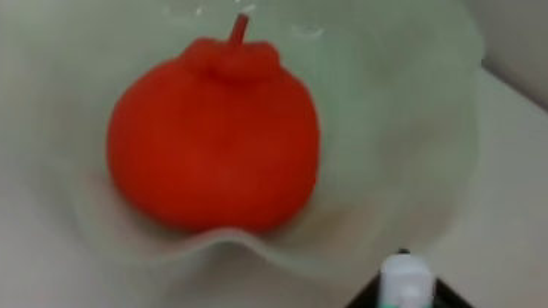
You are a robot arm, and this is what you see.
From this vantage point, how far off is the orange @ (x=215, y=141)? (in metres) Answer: 0.346 m
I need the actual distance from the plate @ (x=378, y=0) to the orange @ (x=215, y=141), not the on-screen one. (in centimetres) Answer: 13.3 cm
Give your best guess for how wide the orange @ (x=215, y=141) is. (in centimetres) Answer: 8.3 cm
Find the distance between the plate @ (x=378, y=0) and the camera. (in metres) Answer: 0.446 m
